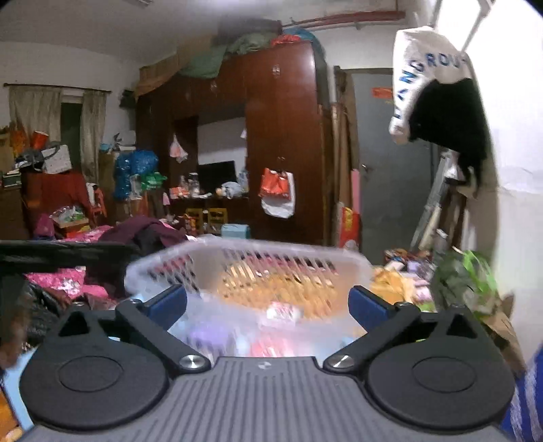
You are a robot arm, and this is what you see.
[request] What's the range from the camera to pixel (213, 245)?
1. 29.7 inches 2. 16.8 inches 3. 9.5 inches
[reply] 2
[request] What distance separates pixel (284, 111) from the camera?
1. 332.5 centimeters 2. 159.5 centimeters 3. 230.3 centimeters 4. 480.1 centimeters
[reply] 3
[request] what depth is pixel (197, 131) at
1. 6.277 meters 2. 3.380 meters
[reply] 2
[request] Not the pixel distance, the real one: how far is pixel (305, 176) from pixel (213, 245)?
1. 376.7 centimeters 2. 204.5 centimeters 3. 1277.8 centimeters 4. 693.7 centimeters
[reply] 2
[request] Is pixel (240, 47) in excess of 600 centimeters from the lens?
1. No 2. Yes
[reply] 1
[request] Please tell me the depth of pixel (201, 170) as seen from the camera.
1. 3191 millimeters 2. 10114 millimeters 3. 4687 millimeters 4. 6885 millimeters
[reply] 1
